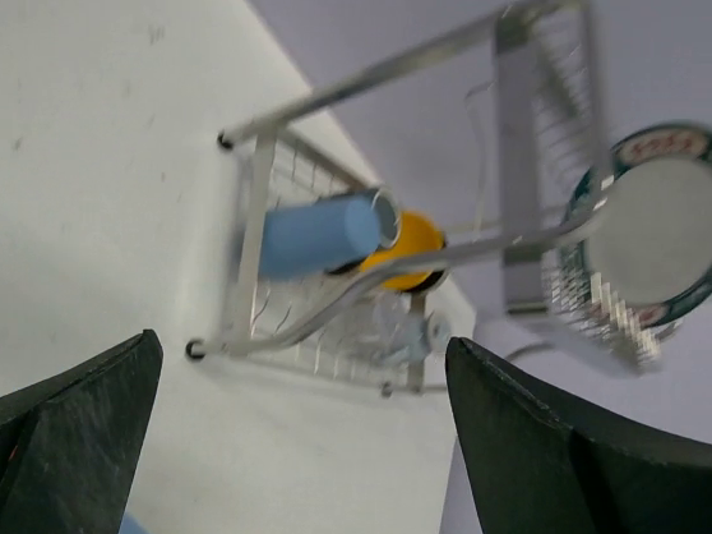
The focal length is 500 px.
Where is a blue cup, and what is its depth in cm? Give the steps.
Pixel: (319, 236)
Edges: (262, 248), (379, 224)
Apparent size = √((379 − 262)² + (248 − 224)²) = 119 px
Real size ≈ 13.0 cm
Depth = focal length × real size / apparent size = 500 × 13.0 / 119 = 54.6 cm
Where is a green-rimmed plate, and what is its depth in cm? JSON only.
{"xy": [665, 228], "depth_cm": 45.3}
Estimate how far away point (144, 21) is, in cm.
54.9
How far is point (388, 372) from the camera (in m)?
0.834
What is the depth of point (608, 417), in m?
0.087
